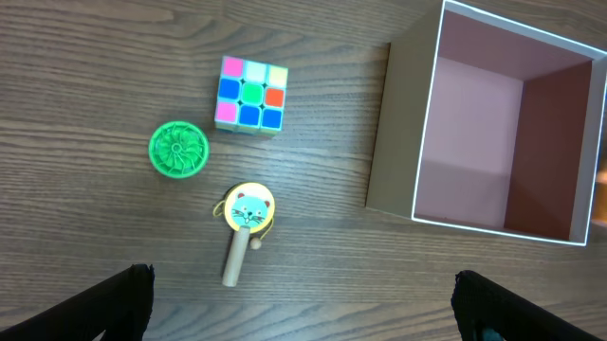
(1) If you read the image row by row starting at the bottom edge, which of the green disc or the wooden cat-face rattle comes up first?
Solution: the wooden cat-face rattle
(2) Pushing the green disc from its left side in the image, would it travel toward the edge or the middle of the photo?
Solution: the middle
